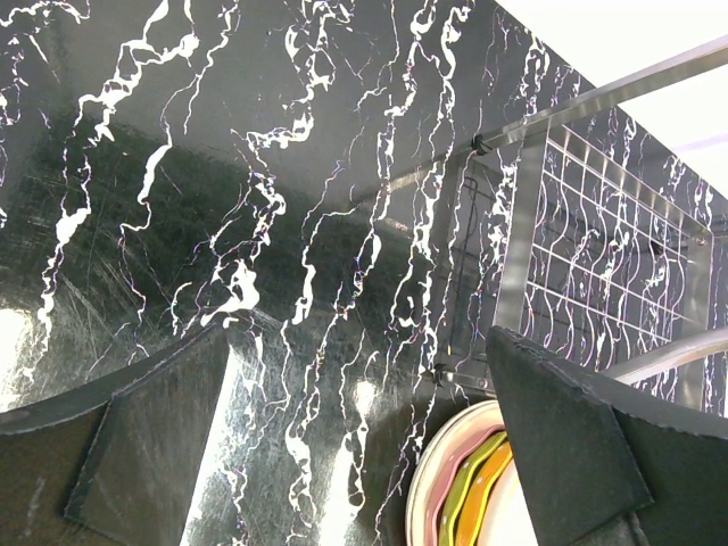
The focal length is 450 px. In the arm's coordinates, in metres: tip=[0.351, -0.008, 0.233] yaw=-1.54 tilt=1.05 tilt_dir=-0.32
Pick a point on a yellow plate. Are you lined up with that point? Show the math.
Yellow plate: at (458, 489)
Going straight down, the gripper lands at: (213, 323)
Gap right in the image ≈ 0.199 m
Gap up in the image ≈ -0.141 m
Image right, in the arm's axes = (cos(yaw), sin(yaw)) = (cos(-1.54), sin(-1.54)) = (0.031, -1.000)
Image up, in the arm's axes = (-sin(yaw), cos(yaw)) = (1.000, 0.031)
Move = gap right × image right + gap up × image up = 0.199 × (0.031, -1.000) + (-0.141) × (1.000, 0.031) = (-0.135, -0.203) m
Goal = tip + move = (0.351, -0.008) + (-0.135, -0.203) = (0.216, -0.211) m
Length of the move = √((-0.135)² + (-0.203)²) = 0.244 m
Lined up (within 0.02 m)? 0.244 ≥ 0.02, so no
